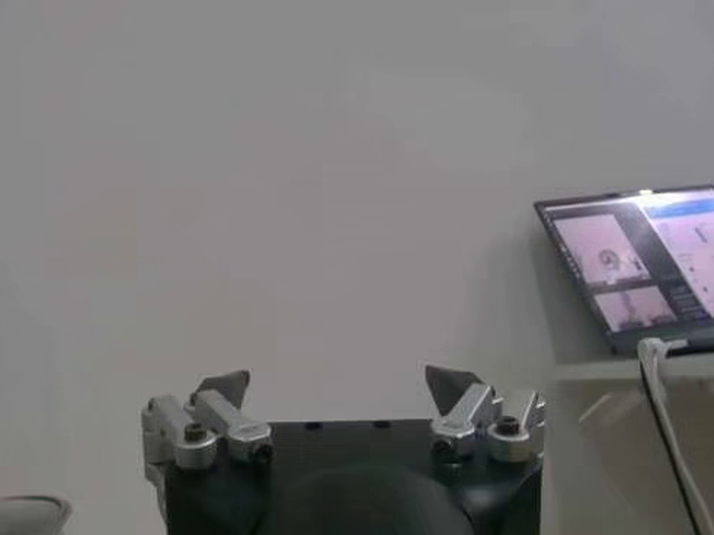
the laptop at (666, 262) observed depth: 0.70 metres
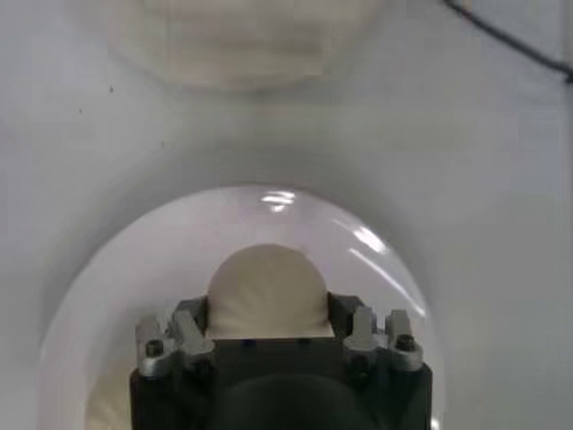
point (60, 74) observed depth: 0.30 metres
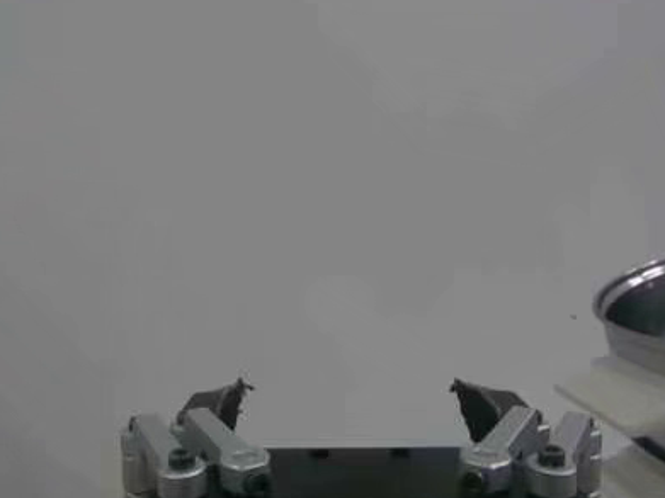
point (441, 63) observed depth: 0.62 metres
